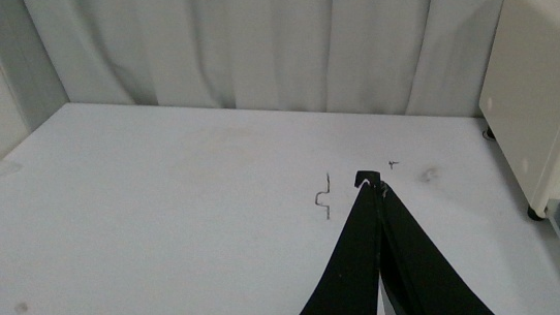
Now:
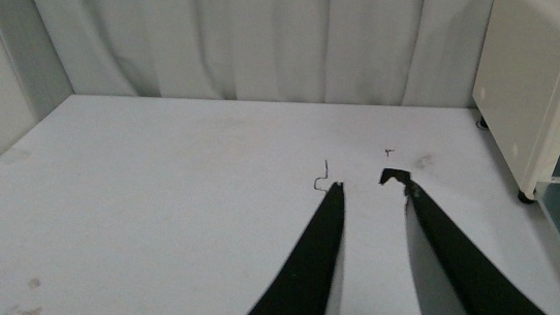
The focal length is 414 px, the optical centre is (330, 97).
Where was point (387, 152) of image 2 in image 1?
[391, 164]
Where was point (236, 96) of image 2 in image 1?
[235, 105]
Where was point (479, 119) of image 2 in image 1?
[486, 129]
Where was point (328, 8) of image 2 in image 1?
[329, 15]
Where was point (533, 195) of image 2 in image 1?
[544, 213]
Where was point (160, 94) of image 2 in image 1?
[157, 102]
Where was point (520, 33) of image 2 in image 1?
[530, 43]
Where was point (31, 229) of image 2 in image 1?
[20, 248]
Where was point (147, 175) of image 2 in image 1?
[142, 188]
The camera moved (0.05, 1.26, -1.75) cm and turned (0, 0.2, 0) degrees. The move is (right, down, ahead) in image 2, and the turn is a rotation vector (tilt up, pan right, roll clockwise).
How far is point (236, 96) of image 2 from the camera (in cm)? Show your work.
Same point in image 1: (235, 105)
Lens distortion: small
Corrected for the turn = (235, 105) rotated by (0, -0.2, 0) degrees = (233, 105)
Disparity in y = 105 - 96 = 9 px, too small to triangulate
Depth by eye ≈ 60.3 cm
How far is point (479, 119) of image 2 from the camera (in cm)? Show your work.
Same point in image 1: (486, 129)
Lens distortion: small
Corrected for the turn = (486, 129) rotated by (0, -0.2, 0) degrees = (484, 129)
Disparity in y = 129 - 119 = 10 px
Pixels from centre = 129 - 97 = 32 px
Depth = (focal length × move down - pixels from centre × move ahead) / disparity = (414 × 1.26 - 32 × (-1.75)) / 10 = (521.64 - (-56)) / 10 = 577.64 / 10 = 57.8 cm
